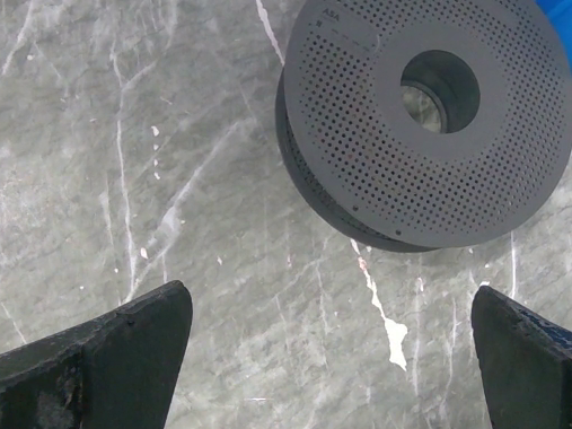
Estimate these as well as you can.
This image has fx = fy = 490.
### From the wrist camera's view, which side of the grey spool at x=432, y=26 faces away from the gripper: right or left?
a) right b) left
a

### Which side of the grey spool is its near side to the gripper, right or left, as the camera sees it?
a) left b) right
a

